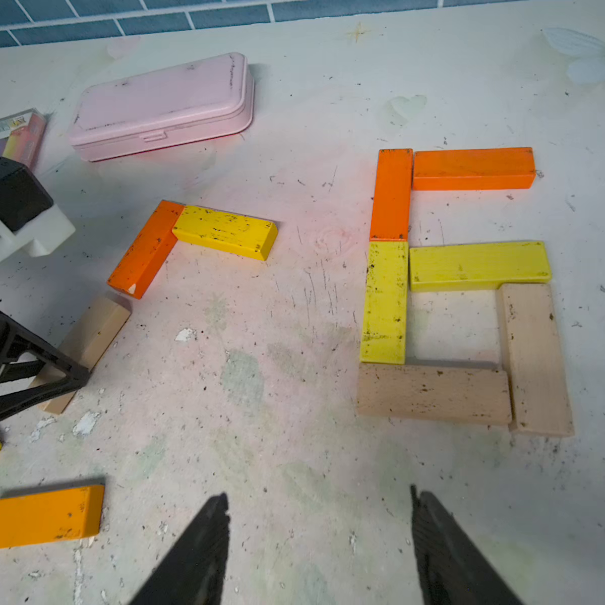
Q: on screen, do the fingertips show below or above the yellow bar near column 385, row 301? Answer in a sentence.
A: In the picture, the fingertips are below the yellow bar near column 385, row 301.
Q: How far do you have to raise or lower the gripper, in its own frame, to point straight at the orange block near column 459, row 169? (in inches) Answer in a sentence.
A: For the arm to point straight at the orange block near column 459, row 169, its up/down shift in the gripper frame is 2.5 in up.
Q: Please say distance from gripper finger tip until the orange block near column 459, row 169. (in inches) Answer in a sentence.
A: The straight-line distance between the gripper tips and the orange block near column 459, row 169 is 10.5 in.
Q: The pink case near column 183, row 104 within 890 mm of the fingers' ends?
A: yes
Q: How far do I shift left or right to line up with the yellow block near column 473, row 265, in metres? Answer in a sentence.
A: Seen from the wrist camera, the yellow block near column 473, row 265 is offset from the fingertips by 0.111 m right.
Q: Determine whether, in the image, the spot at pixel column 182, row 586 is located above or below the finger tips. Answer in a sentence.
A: In the image, the spot at pixel column 182, row 586 is below the finger tips.
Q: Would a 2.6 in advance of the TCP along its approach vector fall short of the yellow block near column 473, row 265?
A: yes
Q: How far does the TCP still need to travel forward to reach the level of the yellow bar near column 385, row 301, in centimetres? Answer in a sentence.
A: Counting only the direction the gripper points, the yellow bar near column 385, row 301 is ahead of the jaw tips by 15.4 cm.
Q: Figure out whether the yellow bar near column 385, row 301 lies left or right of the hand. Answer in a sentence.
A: In the photo, the yellow bar near column 385, row 301 is found to the right of the gripper.
